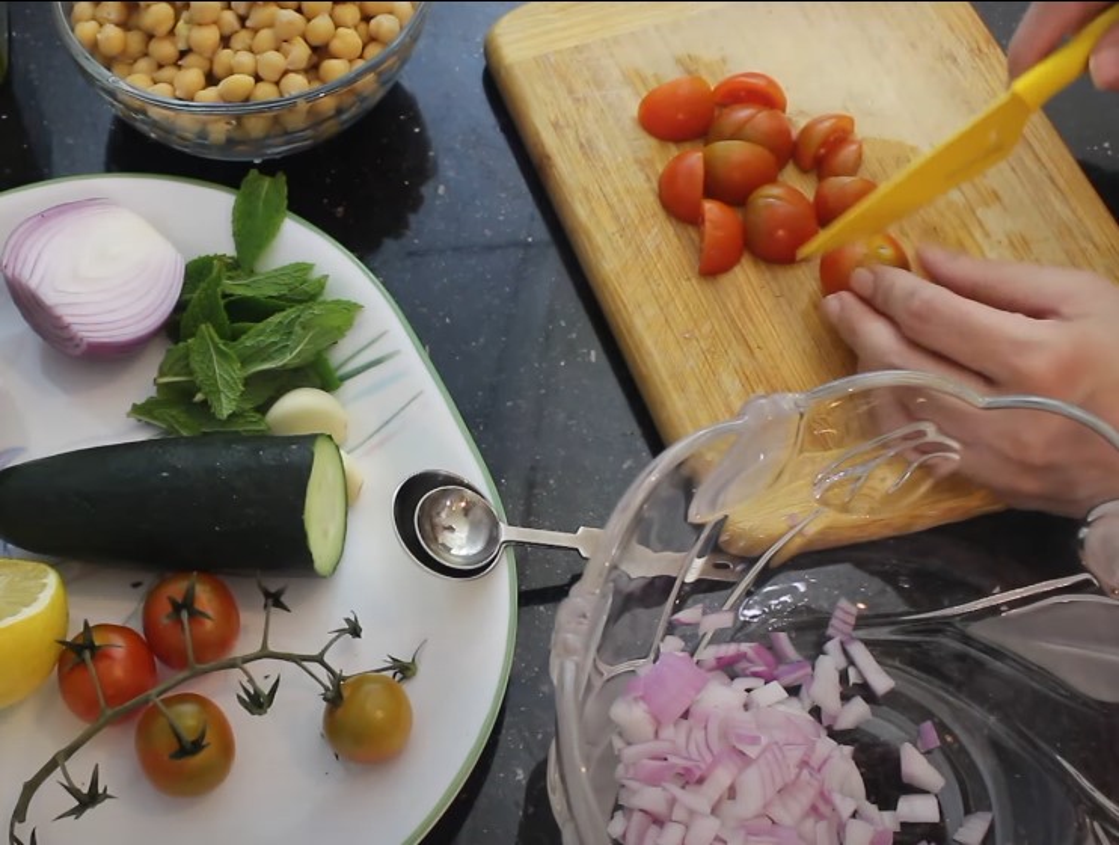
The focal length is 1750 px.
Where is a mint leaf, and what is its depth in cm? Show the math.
Location: (195, 418)
Endpoints: (128, 411), (267, 427)
Apparent span = √((267 − 128)² + (427 − 411)²) = 140 px
Real span ≈ 4.2 cm
Distance = focal length × real span ÷ apparent span = 1750 × 4.2 ÷ 140 = 52.5 cm
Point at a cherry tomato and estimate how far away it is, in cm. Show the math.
Location: (172, 753)
Endpoints: (166, 696), (204, 794)
Apparent span = √((204 − 166)² + (794 − 696)²) = 105 px
Real span ≈ 2.9 cm
Distance = focal length × real span ÷ apparent span = 1750 × 2.9 ÷ 105 = 48.3 cm
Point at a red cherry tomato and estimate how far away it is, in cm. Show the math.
Location: (109, 669)
Endpoints: (62, 699), (147, 643)
Apparent span = √((147 − 62)² + (699 − 643)²) = 102 px
Real span ≈ 2.8 cm
Distance = focal length × real span ÷ apparent span = 1750 × 2.8 ÷ 102 = 48.0 cm
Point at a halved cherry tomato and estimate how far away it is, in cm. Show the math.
Location: (754, 129)
Endpoints: (715, 116), (792, 139)
Apparent span = √((792 − 715)² + (139 − 116)²) = 80 px
Real span ≈ 2.7 cm
Distance = focal length × real span ÷ apparent span = 1750 × 2.7 ÷ 80 = 59.1 cm
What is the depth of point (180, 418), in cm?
52.9
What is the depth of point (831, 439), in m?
0.496
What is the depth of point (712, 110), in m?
0.590
